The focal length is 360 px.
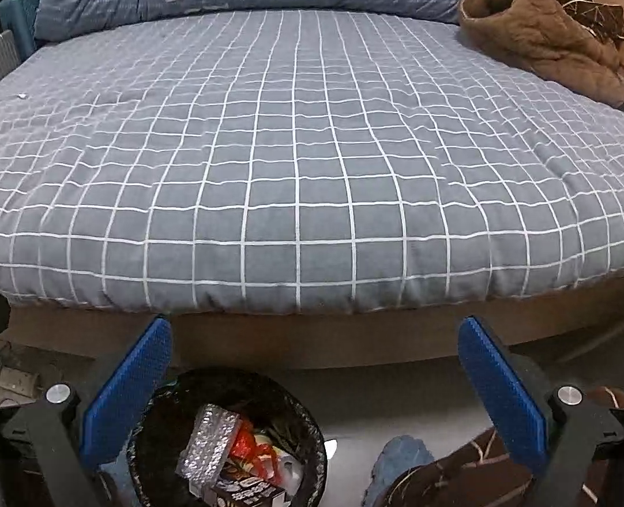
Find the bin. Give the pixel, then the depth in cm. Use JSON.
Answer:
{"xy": [229, 376], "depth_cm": 49.1}

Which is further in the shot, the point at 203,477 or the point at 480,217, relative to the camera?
the point at 203,477

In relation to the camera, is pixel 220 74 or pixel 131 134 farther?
pixel 220 74

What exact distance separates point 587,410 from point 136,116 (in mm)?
557

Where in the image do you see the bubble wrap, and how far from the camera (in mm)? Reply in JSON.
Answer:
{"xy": [209, 440], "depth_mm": 495}

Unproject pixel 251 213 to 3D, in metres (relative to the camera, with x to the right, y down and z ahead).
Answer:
(-0.056, -0.037, 0.325)

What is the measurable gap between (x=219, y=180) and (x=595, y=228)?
444mm

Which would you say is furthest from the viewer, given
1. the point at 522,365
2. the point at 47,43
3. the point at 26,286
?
the point at 47,43

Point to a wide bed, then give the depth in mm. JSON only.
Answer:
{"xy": [299, 169], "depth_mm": 361}

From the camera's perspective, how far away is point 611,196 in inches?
13.56

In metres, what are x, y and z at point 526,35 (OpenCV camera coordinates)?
(0.484, -0.477, 0.576)

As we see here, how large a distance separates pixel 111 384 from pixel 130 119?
0.480 meters

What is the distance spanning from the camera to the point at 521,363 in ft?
0.266

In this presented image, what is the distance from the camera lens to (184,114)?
447 mm

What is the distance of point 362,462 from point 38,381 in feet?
2.623

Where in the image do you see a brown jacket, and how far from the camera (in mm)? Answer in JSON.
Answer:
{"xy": [535, 36], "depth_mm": 571}

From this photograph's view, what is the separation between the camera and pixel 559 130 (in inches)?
17.78

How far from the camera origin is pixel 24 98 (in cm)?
53.4

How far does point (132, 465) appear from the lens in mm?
388

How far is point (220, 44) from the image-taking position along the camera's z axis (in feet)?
2.215

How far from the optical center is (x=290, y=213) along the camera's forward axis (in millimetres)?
323
